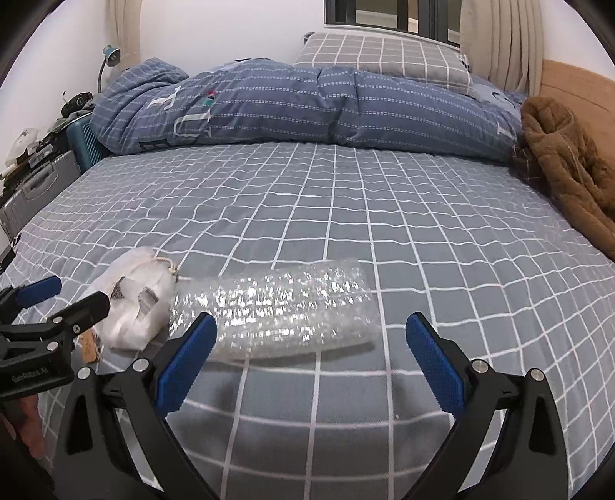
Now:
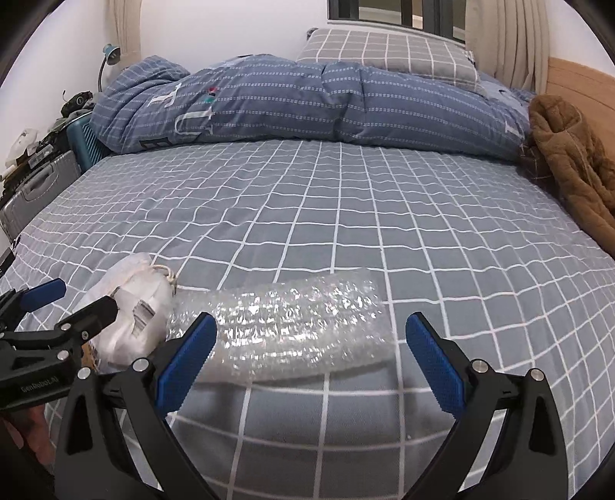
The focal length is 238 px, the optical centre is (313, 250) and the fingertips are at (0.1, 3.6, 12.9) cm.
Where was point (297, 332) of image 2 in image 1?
[290, 313]
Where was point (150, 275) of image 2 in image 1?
[153, 266]
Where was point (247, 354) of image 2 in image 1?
[244, 333]
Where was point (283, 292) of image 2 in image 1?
[278, 277]
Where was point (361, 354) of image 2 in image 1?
[349, 333]
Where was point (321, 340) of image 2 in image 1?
[312, 320]
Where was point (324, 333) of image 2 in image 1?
[314, 314]
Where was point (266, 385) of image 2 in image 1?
[262, 365]
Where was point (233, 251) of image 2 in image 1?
[231, 245]
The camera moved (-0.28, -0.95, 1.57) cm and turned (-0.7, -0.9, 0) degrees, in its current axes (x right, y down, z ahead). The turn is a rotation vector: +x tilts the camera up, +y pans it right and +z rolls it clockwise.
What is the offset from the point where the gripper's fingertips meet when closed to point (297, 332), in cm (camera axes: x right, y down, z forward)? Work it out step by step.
Match in image 1: (290, 313)
Lens distortion: too large to triangulate
Depth: about 12.8 cm
Right of the camera: about -0.9 cm
Down from the camera: about 4.6 cm
Offset = (right, down, depth) - fingertips = (-0.9, 4.6, 12.8) - (0.1, 3.6, 12.9) = (-1.0, 1.0, -0.1) cm
Between the fingers? yes
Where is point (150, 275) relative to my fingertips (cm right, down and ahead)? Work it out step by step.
Match in image 1: (153, 266)
Lens distortion: too large to triangulate
Depth: about 17.1 cm
Right of the camera: about -14.2 cm
Down from the camera: about 2.1 cm
Offset = (right, down, depth) - fingertips = (-14.2, 2.1, 17.1) - (0.1, 3.6, 12.9) = (-14.3, -1.5, 4.2) cm
Between the fingers? no
